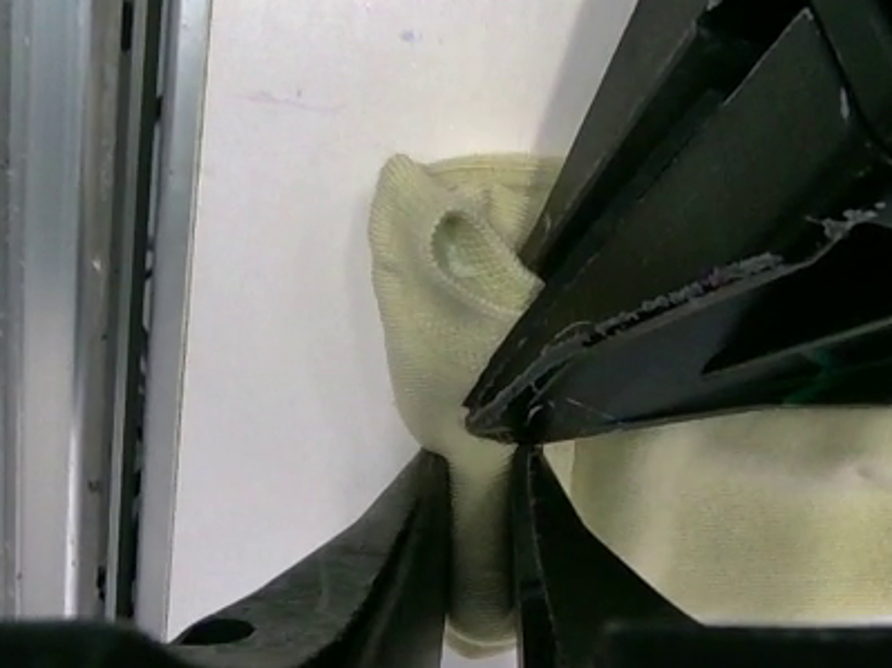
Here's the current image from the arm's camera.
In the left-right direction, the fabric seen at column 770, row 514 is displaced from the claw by 0.051 m to the right.
